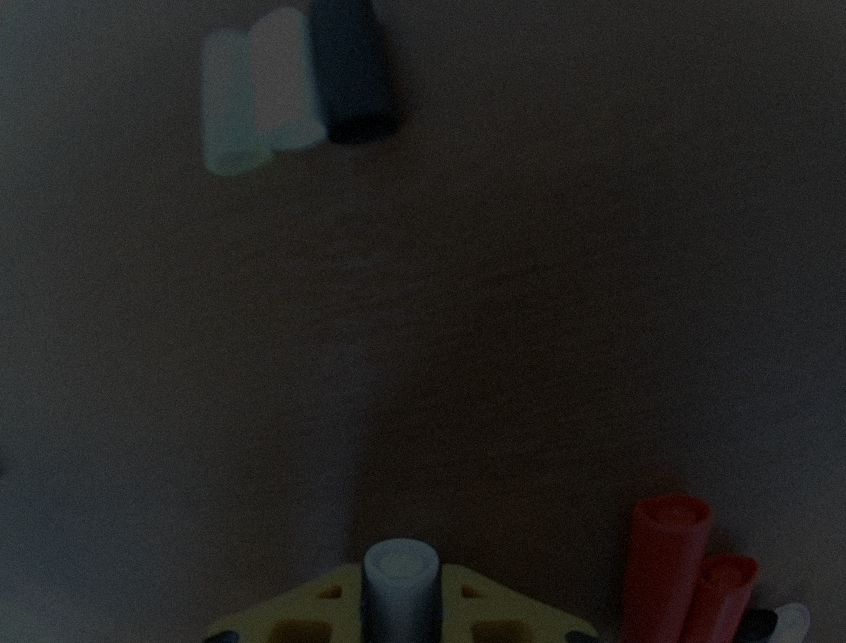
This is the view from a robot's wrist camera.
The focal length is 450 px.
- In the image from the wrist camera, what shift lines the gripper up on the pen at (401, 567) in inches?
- Left by 0.2 inches, then up by 0.5 inches
